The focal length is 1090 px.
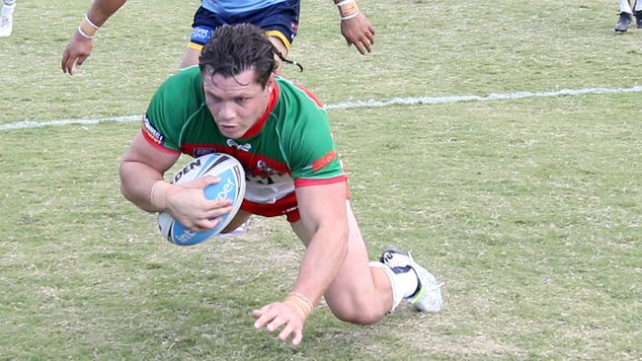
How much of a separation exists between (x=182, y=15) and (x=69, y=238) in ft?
21.8

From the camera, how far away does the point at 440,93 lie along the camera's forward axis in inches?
338

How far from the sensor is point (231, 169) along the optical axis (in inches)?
166

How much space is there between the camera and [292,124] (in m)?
4.10

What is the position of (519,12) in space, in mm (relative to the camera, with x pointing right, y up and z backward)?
(2140, 1820, -11805)

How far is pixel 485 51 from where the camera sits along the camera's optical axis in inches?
394

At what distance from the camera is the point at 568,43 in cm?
1024

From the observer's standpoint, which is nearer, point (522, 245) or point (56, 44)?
point (522, 245)

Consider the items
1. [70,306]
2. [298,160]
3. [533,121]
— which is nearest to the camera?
[298,160]

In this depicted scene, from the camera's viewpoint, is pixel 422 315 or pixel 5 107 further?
pixel 5 107

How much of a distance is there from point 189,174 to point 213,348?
0.71 m

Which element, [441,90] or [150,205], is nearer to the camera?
[150,205]

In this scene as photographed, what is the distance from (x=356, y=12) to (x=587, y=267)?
168cm

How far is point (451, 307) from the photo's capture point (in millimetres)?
4777

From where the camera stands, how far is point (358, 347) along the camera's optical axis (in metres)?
4.39

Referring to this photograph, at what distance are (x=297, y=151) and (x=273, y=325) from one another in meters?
0.91

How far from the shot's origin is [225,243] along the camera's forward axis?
18.5 ft

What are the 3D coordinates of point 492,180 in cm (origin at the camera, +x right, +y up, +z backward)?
(102, 0, -649)

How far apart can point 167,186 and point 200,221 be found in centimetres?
22

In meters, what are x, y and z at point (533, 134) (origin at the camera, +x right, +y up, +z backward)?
(1.44, 0.31, -7.41)

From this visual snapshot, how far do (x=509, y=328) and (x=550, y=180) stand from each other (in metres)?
2.09

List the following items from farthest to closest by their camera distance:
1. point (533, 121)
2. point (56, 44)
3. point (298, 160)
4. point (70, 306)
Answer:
point (56, 44) > point (533, 121) > point (70, 306) > point (298, 160)

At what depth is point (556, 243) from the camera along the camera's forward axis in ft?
18.0
